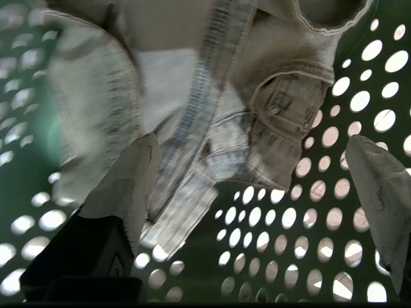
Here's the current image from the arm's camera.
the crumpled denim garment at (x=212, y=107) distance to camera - 23.6 centimetres
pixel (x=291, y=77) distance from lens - 22.5 centimetres
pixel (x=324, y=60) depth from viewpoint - 22.0 centimetres
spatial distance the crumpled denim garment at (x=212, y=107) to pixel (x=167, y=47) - 5.9 centimetres
